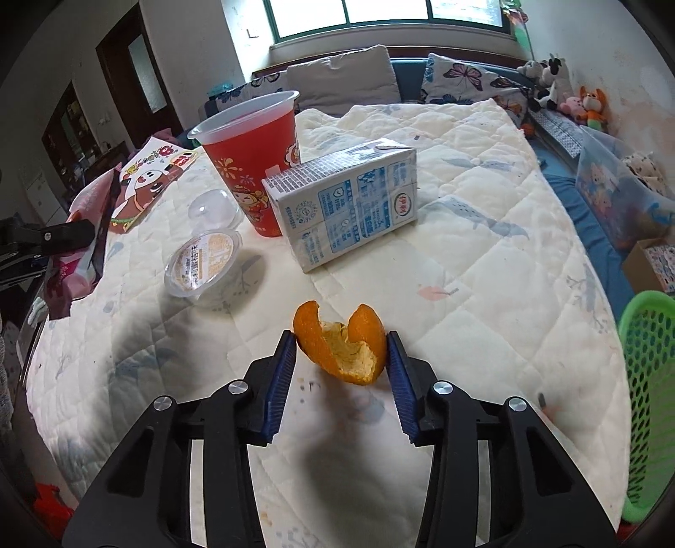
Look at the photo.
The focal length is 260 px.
checking depth order, pixel (376, 76) or pixel (453, 111) nearer the camera? -> Pixel (453, 111).
is pixel (344, 391) further away than 60 millimetres from cam
Yes or no? -> Yes.
Pixel (546, 283) is how far from the camera? -> 145 millimetres.
How far is pixel (533, 341) from where the picture was taken? -> 124 millimetres.
Estimate the distance from the camera to pixel (380, 148). -> 174 millimetres.
Less than 69 millimetres from the camera: is that where pixel (341, 347) is? Yes or no? -> No.
Can you measure pixel (453, 111) to pixel (341, 347)? -> 445 millimetres.
